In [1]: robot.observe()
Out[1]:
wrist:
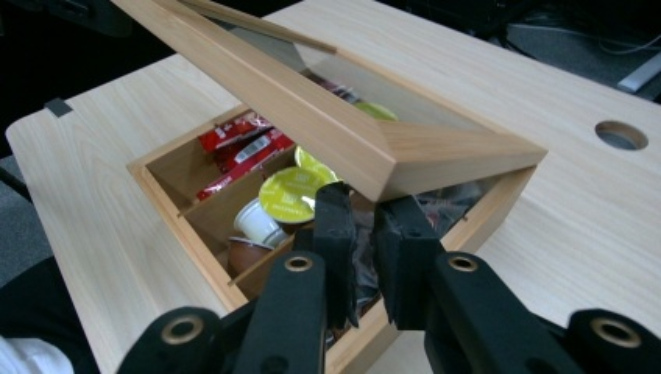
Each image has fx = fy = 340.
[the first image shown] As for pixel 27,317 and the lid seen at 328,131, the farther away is pixel 27,317.
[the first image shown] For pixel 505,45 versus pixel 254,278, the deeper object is pixel 505,45.
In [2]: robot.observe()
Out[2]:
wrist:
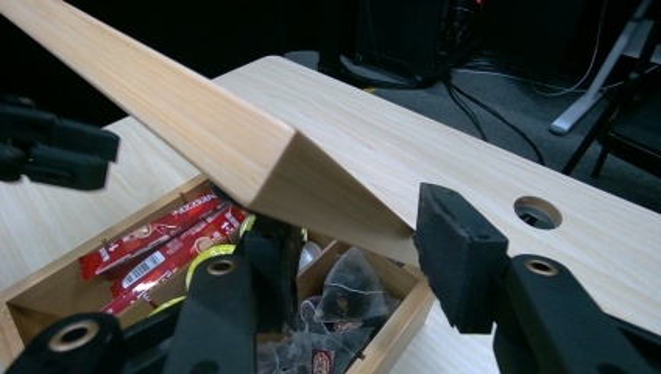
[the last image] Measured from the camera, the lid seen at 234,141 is 2.0 in away.
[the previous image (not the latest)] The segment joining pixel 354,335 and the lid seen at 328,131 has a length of 5.2 in.
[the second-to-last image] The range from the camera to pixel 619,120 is 15.3 in.
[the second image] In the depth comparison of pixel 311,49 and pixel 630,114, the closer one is pixel 630,114.
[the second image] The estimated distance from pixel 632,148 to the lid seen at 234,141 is 43.0 in.
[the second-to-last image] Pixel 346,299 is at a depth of 3.0 in.
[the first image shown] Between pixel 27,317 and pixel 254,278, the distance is 9.8 in.
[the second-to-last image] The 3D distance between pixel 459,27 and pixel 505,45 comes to 9.7 in.
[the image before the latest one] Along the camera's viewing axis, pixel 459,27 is 66.8 in out.
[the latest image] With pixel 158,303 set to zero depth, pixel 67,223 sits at 5.4 in.
